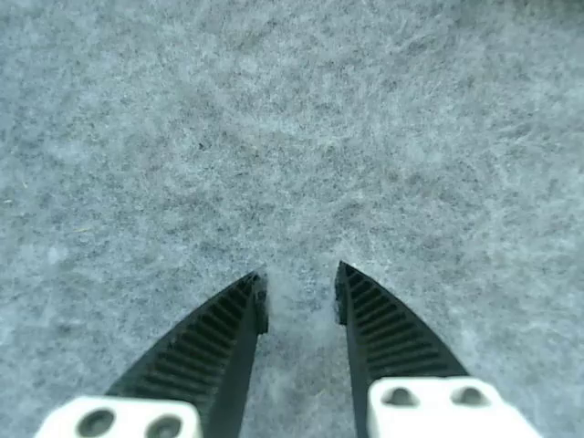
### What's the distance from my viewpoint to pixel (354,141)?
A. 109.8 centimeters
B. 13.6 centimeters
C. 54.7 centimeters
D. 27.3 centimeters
B

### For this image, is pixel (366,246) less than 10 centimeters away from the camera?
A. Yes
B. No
B

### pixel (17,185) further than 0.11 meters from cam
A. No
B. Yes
B

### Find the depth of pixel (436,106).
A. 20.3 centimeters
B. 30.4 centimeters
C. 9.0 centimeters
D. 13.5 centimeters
D

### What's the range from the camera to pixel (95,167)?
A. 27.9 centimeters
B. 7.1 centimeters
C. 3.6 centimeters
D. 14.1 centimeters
D

